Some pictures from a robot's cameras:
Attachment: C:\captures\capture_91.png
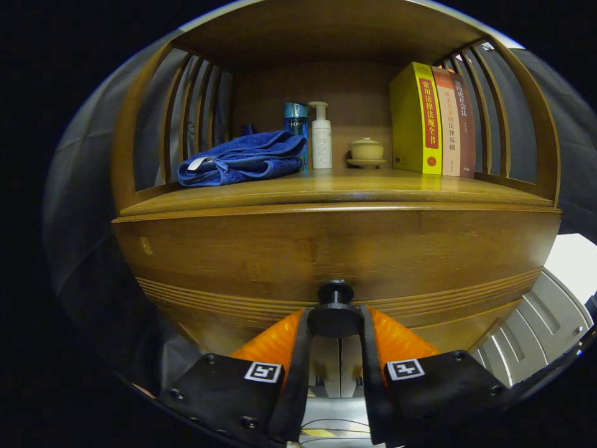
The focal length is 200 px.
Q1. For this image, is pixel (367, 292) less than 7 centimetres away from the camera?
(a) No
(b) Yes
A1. (a) No

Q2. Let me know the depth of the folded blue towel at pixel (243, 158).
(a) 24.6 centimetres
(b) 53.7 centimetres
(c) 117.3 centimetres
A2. (a) 24.6 centimetres

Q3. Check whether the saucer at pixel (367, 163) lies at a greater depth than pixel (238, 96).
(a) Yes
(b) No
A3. (b) No

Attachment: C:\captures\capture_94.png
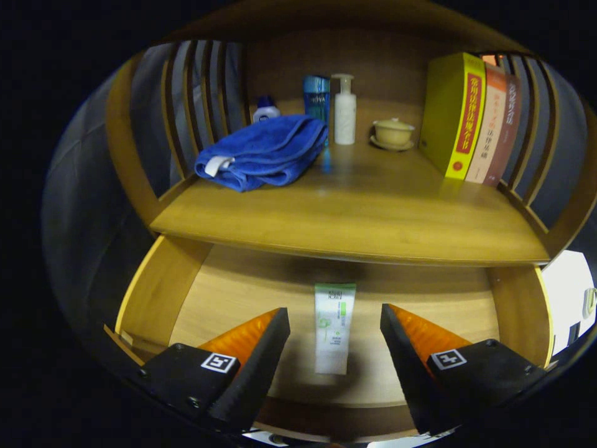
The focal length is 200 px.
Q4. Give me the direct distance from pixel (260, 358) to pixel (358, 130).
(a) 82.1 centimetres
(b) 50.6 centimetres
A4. (b) 50.6 centimetres

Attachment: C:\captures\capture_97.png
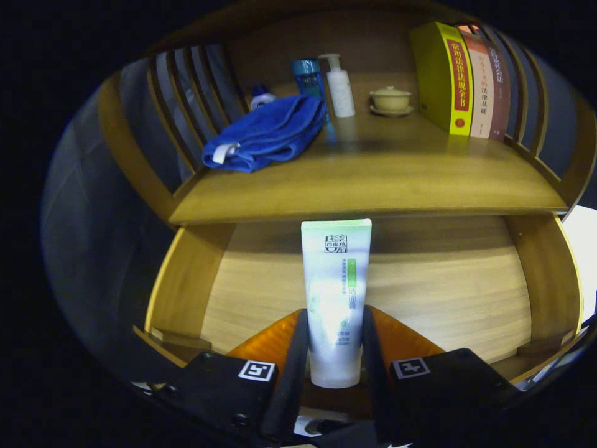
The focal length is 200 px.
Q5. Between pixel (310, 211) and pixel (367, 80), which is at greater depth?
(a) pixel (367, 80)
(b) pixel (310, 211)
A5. (a) pixel (367, 80)

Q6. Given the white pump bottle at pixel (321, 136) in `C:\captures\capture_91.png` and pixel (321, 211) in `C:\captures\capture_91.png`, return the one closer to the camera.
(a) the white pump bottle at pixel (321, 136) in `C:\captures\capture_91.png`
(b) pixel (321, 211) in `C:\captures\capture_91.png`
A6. (b) pixel (321, 211) in `C:\captures\capture_91.png`

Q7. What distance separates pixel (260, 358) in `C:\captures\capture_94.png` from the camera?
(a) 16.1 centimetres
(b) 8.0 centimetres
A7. (b) 8.0 centimetres

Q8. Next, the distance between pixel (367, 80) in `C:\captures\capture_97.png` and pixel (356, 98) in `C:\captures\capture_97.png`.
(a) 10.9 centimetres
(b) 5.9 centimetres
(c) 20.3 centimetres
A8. (b) 5.9 centimetres

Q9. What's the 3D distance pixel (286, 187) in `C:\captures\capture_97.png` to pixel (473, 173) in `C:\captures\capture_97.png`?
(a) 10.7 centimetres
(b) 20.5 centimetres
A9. (b) 20.5 centimetres

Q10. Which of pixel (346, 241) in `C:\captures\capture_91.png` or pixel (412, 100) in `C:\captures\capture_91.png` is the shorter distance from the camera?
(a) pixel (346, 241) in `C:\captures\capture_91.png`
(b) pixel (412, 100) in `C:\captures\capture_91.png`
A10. (a) pixel (346, 241) in `C:\captures\capture_91.png`

